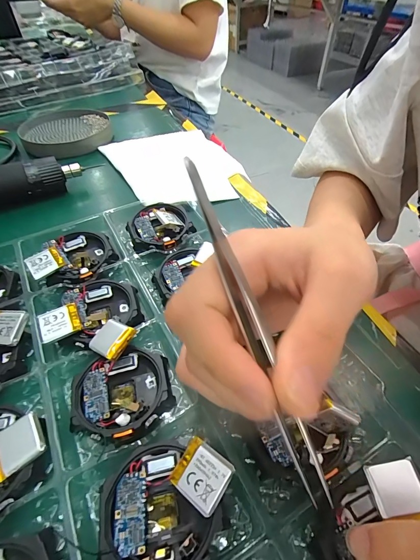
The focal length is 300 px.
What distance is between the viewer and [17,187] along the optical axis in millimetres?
283

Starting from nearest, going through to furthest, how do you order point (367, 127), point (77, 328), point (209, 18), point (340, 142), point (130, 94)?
1. point (77, 328)
2. point (367, 127)
3. point (340, 142)
4. point (130, 94)
5. point (209, 18)

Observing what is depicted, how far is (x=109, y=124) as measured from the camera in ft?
1.326

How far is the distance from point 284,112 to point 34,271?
8.862 ft

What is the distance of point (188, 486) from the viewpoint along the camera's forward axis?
127 mm

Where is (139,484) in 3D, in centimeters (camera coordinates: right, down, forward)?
(-3.2, 9.1, 13.2)

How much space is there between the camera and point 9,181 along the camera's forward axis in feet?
0.917

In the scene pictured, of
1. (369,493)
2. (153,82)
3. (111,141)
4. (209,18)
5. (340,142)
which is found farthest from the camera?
(153,82)

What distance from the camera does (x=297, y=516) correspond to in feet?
0.429

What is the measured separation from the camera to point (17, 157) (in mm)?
372

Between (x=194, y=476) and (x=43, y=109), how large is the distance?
1.944 feet

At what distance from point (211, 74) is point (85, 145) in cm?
65.6

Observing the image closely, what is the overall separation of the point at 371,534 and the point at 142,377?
12.4 cm

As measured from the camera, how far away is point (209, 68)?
0.822 m

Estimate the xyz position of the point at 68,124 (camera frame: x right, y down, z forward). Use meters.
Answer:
(-0.201, -0.220, 0.420)

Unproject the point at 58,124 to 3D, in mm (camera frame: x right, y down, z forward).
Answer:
(-211, -216, 411)

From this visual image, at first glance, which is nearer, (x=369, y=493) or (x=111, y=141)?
(x=369, y=493)

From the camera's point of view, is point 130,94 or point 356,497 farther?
point 130,94

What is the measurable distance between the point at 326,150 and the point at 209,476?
0.274 m

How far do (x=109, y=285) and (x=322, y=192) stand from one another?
196 mm

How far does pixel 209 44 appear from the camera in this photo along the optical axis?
2.448 ft

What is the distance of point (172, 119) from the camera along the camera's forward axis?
17.48 inches

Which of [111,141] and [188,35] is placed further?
[188,35]
